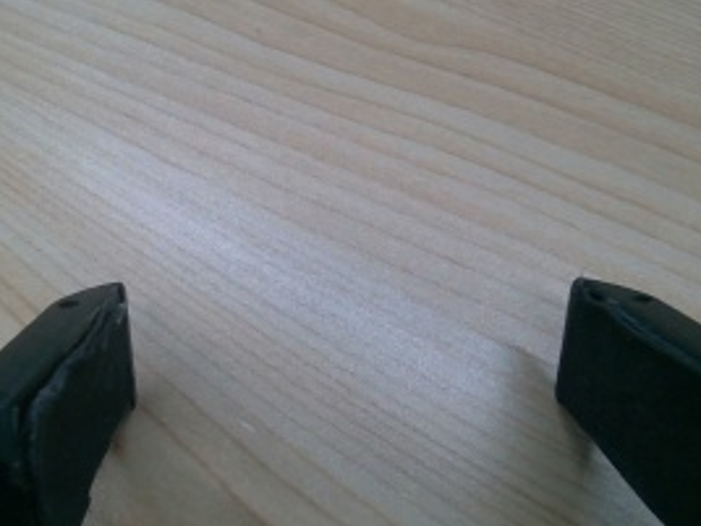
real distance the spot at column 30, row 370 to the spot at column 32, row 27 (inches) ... 4.8
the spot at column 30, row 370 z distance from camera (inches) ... 2.4
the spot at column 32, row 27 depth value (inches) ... 5.7
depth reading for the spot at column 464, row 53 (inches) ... 6.0
